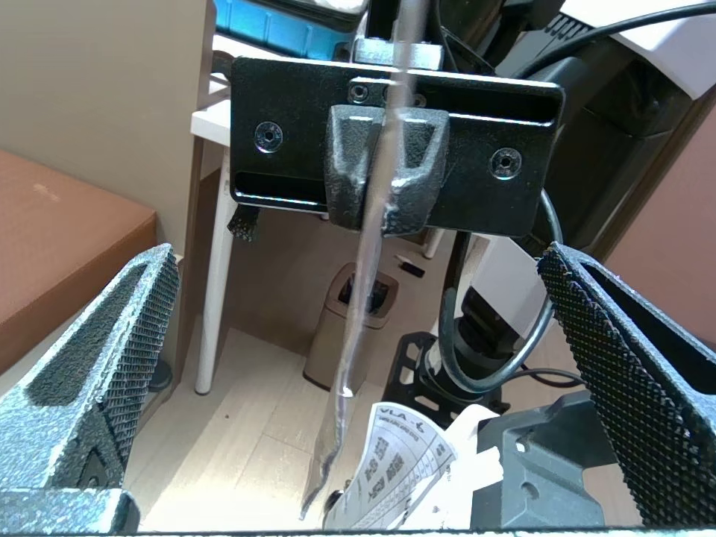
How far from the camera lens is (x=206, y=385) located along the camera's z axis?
117.6cm

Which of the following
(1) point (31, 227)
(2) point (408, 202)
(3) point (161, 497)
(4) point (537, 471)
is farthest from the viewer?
(3) point (161, 497)

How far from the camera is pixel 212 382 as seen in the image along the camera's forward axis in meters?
1.20

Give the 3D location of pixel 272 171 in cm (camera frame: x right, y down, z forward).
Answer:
(-2.9, -3.3, 16.4)

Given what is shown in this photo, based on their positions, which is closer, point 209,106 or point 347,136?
point 347,136

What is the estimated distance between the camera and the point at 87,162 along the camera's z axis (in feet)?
2.92

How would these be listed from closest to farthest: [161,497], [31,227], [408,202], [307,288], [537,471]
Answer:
[408,202]
[537,471]
[31,227]
[161,497]
[307,288]

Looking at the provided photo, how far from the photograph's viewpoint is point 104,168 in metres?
0.89

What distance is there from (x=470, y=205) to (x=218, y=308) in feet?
3.11

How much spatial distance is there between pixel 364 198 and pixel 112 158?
894 mm

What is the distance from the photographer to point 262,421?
119.3 cm

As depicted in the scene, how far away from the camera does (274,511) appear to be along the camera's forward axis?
40.43 inches

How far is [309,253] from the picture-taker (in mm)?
1836

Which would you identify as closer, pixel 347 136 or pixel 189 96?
pixel 347 136

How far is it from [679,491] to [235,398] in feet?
4.04

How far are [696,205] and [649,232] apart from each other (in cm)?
16.5

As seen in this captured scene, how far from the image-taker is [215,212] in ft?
3.27

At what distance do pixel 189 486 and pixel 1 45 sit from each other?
92.4 cm

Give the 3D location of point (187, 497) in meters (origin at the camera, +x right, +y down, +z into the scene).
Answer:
(-0.358, 0.482, 0.982)

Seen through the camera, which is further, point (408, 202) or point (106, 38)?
point (106, 38)

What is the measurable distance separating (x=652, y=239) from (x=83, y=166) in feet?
6.25

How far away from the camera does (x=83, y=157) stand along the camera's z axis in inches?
34.98

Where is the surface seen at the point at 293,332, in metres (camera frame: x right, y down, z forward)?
(-0.200, 0.197, 1.480)
